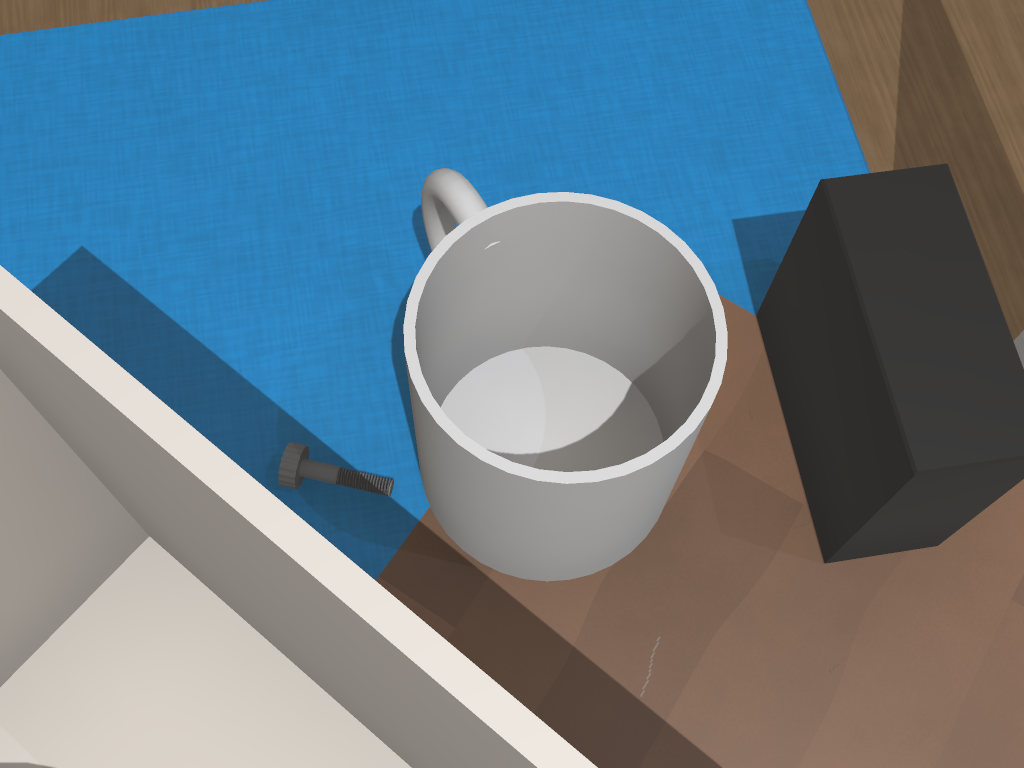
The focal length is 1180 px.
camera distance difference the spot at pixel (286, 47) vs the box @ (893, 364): 6 in
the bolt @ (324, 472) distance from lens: 15 in
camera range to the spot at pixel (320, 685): 14 in
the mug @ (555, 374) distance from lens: 16 in
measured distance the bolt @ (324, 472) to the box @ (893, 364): 7 in
